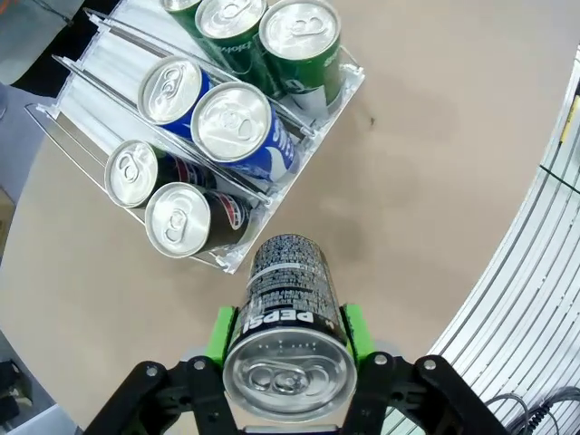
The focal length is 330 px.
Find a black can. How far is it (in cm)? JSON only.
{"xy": [190, 219], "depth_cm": 21.5}
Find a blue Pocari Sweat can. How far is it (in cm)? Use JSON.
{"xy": [236, 126], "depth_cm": 19.2}
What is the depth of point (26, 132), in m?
1.48
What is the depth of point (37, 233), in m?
0.39
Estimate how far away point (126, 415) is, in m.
0.08
